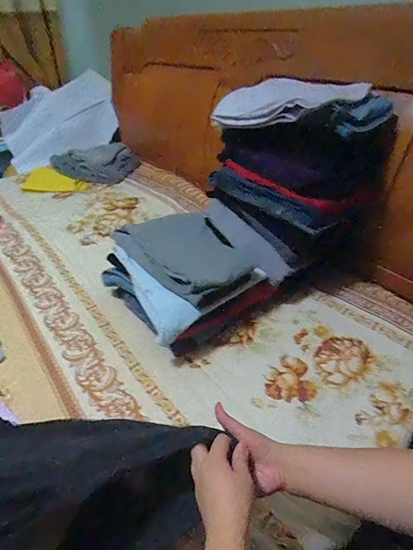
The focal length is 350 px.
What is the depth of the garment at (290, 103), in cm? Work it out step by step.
Edge pixels: (211, 112), (371, 87)
True size: about 34.5 cm
Size in the image = sqrt((371 - 211)^2 + (112 - 87)^2) = 162 px
Depth = focal length * true size / size in the image = 350 * 34.5 / 162 = 74.5 cm
